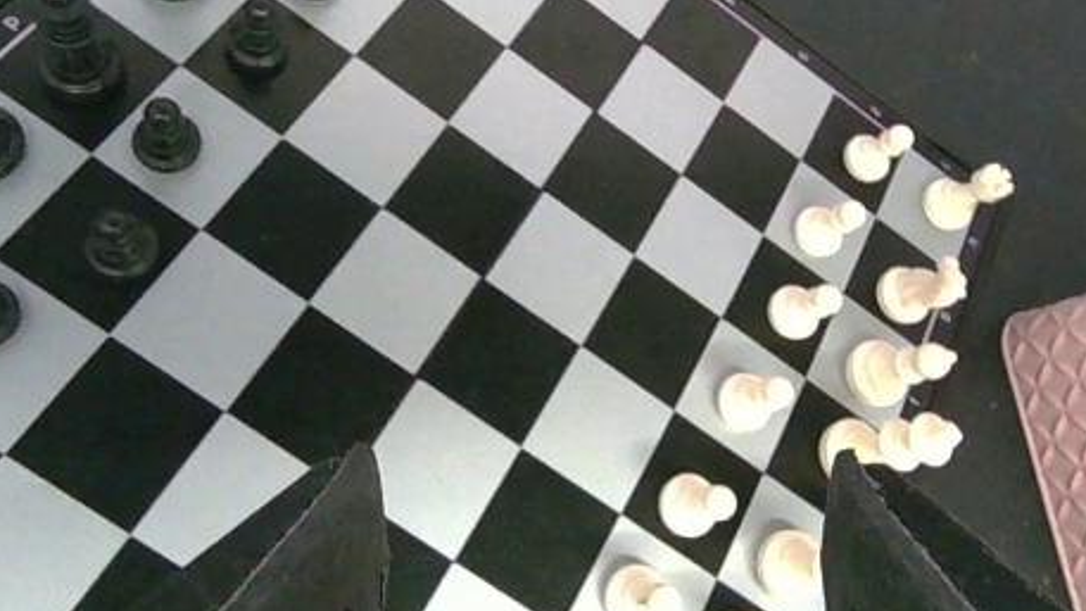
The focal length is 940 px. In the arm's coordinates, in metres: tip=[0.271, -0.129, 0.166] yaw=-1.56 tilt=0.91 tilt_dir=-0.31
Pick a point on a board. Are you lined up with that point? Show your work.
Board: pixel (485, 243)
Spot straight below the gripper: (379, 550)
Gap right in the image ~ 0.020 m
Gap up in the image ~ 0.078 m
Image right, in the arm's axes = (cos(yaw), sin(yaw)) = (cos(-1.56), sin(-1.56)) = (0.011, -1.000)
Image up, in the arm's axes = (-sin(yaw), cos(yaw)) = (1.000, 0.011)
Move = gap right * image right + gap up * image up = 0.020 * (0.011, -1.000) + 0.078 * (1.000, 0.011) = (0.078, -0.019) m
Target = tip + move = (0.271, -0.129) + (0.078, -0.019) = (0.349, -0.148) m
Length of the move = sqrt(0.078**2 + (-0.019)**2) = 0.080 m
Lined up (within 0.02 m)? 0.080 >= 0.02, so no
